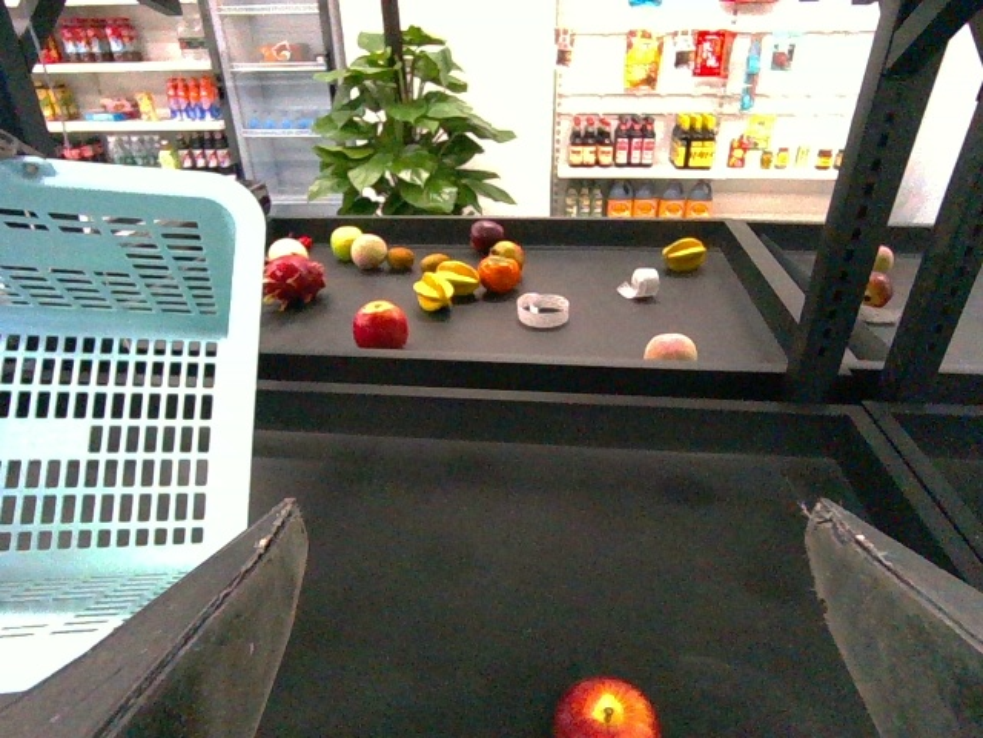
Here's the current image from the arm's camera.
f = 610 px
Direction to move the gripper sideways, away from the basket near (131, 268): right.
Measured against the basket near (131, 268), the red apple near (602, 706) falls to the right in the image.
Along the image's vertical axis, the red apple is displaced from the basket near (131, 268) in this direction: down.
